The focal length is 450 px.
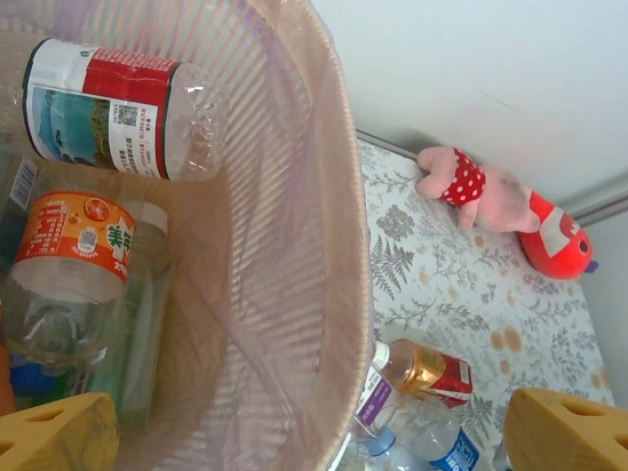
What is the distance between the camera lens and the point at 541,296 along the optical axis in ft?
2.586

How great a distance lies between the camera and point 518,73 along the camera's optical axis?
0.643 m

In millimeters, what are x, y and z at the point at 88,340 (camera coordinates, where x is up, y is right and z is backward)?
(-52, -112, -218)

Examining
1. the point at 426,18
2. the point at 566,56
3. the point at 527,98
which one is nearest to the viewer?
the point at 426,18

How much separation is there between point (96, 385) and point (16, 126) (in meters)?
0.139

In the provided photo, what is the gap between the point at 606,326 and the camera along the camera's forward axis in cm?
93.4

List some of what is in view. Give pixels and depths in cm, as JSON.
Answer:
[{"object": "orange-labelled bottle", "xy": [79, 269], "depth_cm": 22.2}, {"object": "bin", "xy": [285, 258], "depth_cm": 20.6}, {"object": "red-and-white-labelled bottle", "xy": [118, 109], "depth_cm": 20.7}, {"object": "amber bottle", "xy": [427, 372], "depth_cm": 49.7}]

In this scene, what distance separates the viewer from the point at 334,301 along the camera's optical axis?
0.170 meters

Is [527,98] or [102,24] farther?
[527,98]

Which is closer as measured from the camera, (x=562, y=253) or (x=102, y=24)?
(x=102, y=24)

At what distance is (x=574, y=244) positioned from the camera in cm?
72.7

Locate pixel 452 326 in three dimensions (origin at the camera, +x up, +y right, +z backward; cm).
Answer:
(-12.8, 19.4, -63.3)

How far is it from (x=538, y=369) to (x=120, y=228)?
26.87 inches

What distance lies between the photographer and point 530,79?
25.73 inches

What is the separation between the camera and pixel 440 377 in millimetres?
502

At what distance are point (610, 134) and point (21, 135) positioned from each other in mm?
875

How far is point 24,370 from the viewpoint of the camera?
0.223 metres

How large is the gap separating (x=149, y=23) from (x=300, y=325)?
169mm
